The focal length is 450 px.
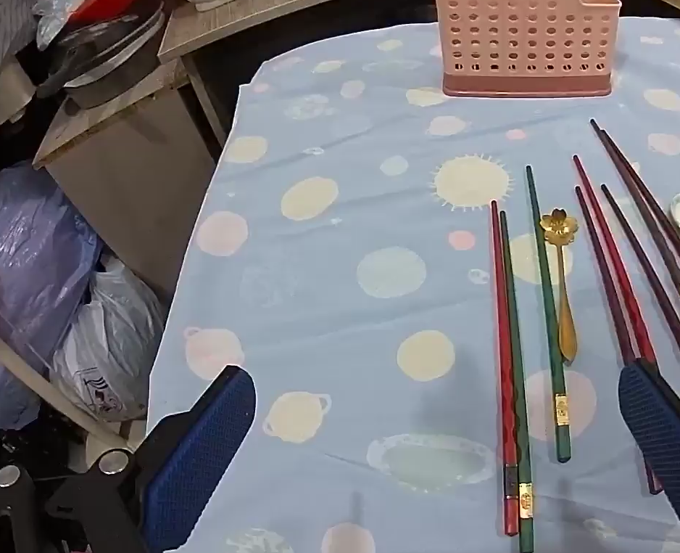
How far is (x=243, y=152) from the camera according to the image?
17.93 inches

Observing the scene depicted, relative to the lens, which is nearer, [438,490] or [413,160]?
[438,490]

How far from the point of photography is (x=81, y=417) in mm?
938

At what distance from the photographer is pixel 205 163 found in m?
0.837

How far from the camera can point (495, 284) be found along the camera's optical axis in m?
0.287

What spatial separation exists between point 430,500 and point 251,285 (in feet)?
0.663

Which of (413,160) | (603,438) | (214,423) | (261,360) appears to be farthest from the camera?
(413,160)

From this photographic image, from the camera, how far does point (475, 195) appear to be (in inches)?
13.41

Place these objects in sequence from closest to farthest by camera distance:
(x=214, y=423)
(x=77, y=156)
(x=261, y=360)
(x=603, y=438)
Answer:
(x=214, y=423)
(x=603, y=438)
(x=261, y=360)
(x=77, y=156)

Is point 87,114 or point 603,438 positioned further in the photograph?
point 87,114

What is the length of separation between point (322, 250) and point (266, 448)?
0.156 meters

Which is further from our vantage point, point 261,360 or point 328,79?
point 328,79

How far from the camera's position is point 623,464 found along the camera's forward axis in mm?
194

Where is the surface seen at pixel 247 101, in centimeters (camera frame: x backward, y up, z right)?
(-52.6, 21.5, -12.4)

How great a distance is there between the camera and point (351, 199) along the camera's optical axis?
37.2 cm

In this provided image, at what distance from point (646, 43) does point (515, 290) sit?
454mm

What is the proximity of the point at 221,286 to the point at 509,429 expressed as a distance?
0.769 feet

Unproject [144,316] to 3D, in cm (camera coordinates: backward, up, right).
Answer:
(-97.1, -10.0, -46.0)

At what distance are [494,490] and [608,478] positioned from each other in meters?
0.064

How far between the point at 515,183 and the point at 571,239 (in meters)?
0.074

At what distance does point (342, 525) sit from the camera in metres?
0.223

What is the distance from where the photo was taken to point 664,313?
234mm

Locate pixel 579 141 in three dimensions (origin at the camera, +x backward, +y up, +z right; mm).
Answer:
(-349, 122, 215)
